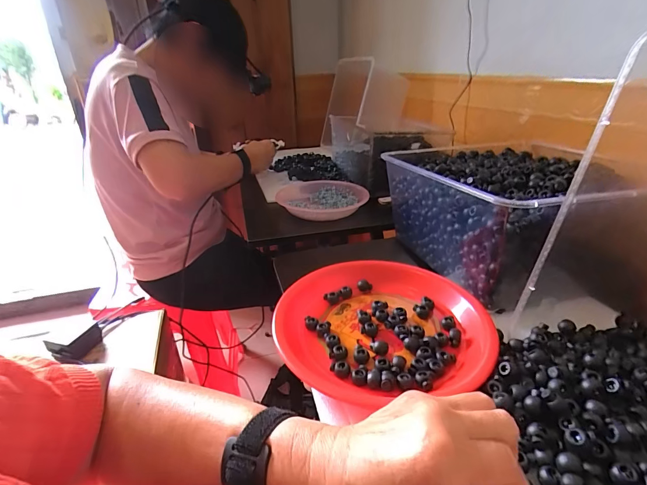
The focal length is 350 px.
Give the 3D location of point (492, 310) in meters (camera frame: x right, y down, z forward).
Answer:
(0.202, 0.081, 0.414)

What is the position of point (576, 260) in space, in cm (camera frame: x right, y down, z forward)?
(29.5, 2.1, 40.7)

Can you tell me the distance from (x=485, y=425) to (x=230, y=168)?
2.194 feet

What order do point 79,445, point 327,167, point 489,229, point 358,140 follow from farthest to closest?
point 358,140
point 327,167
point 489,229
point 79,445

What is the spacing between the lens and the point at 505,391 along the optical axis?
11.58 inches

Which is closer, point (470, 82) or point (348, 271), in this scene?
point (348, 271)

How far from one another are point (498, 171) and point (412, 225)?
14.2 centimetres

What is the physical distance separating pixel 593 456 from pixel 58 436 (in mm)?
370

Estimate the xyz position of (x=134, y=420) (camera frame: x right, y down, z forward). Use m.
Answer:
(-0.149, 0.141, 0.275)

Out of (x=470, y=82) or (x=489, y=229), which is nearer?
(x=489, y=229)

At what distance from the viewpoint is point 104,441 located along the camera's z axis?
0.885ft

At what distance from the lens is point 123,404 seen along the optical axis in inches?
11.16

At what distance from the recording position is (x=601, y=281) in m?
0.418

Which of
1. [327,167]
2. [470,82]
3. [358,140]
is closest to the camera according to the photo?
[470,82]

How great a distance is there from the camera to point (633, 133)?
18.87 inches

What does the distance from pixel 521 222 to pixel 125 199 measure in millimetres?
792

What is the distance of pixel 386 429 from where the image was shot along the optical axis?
0.219m

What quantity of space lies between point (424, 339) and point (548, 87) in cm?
54.1

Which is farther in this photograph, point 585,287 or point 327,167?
point 327,167

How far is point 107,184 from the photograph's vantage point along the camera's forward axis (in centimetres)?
77.6

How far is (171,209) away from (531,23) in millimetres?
897

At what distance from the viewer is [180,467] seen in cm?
25.6

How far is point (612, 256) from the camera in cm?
39.4
